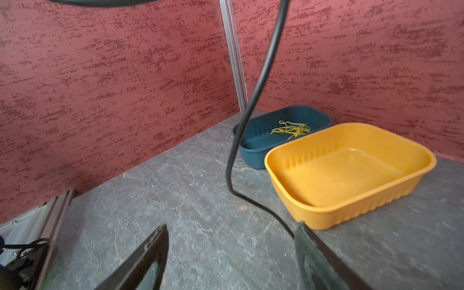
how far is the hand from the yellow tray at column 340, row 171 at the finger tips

Roughly 0.344 metres.

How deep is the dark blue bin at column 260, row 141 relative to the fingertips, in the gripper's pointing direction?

Roughly 0.387 metres.

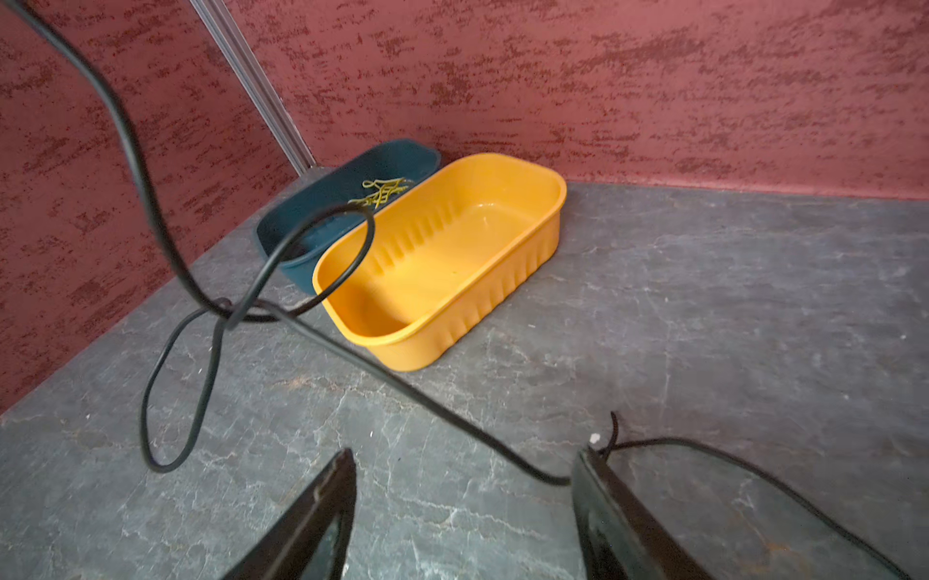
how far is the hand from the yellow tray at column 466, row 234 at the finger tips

Roughly 0.321 metres.

